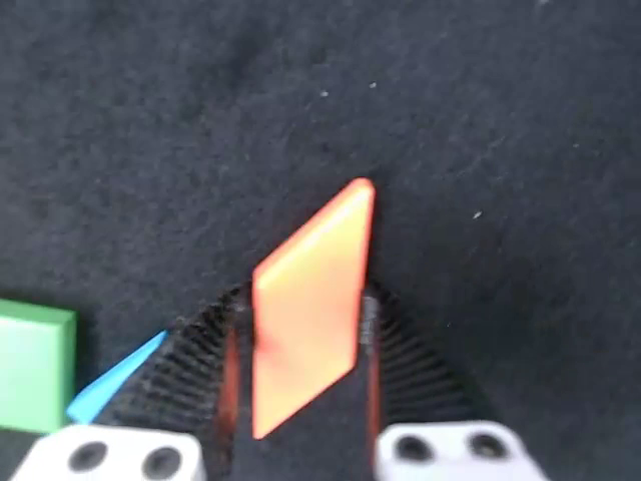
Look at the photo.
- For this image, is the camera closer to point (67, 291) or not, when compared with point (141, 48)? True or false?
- false
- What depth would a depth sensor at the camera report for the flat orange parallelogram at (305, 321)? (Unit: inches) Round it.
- ~5 inches
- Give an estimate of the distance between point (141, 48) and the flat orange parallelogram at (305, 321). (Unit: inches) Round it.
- ~3 inches
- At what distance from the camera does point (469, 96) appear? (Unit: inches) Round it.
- ~4 inches
